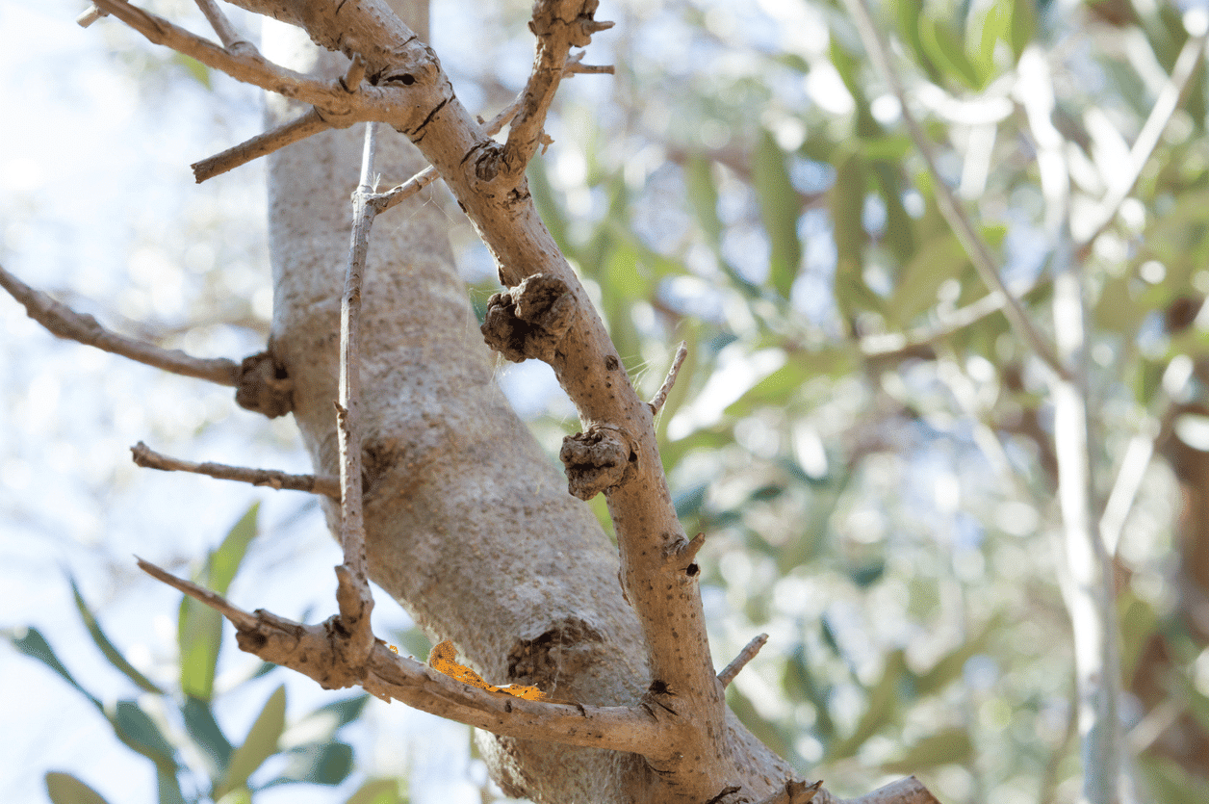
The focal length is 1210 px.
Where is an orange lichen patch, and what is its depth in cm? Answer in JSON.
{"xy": [472, 677], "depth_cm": 32.8}
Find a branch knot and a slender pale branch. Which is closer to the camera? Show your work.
Branch knot: pixel (529, 318), depth ~ 30.4 cm
Slender pale branch: pixel (428, 682), depth ~ 27.3 cm
Compare the depths: 27.3 < 30.4
Closer: slender pale branch
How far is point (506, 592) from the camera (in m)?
0.39
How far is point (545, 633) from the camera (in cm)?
37.8
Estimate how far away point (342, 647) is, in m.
0.26
